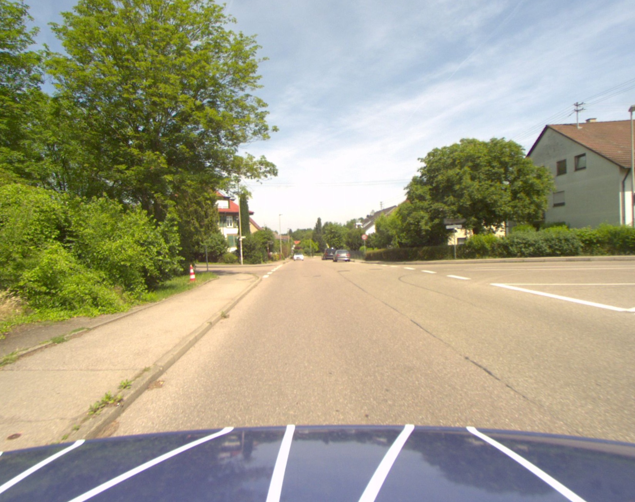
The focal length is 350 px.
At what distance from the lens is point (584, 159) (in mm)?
30635

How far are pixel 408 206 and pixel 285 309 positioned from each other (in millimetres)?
20414

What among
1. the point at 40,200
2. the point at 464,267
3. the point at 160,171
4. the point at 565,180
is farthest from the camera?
the point at 565,180

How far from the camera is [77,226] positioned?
919cm

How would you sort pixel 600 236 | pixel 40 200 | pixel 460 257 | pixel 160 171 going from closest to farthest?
pixel 40 200
pixel 160 171
pixel 600 236
pixel 460 257

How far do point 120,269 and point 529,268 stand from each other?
59.5 feet

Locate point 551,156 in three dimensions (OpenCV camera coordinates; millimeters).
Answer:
(21324, -8666, 33996)

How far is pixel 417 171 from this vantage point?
29531mm

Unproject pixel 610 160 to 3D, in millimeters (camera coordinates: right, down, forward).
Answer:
(21475, -6678, 27675)

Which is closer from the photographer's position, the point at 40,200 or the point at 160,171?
the point at 40,200

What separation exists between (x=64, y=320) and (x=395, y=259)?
89.9 ft

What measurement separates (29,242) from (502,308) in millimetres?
11384

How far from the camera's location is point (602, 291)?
10.3 meters

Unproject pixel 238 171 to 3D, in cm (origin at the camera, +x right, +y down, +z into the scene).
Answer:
(-413, -404, 1772)

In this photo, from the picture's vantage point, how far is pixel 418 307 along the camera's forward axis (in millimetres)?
8898

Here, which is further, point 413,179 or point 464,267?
point 413,179

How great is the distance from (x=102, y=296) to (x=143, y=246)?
2800 mm

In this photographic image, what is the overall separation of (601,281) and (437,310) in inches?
288

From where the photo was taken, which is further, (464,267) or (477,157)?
(477,157)

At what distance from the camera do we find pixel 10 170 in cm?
1321

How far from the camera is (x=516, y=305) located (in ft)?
28.6

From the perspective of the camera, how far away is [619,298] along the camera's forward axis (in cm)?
921

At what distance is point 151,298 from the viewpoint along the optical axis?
9943 millimetres
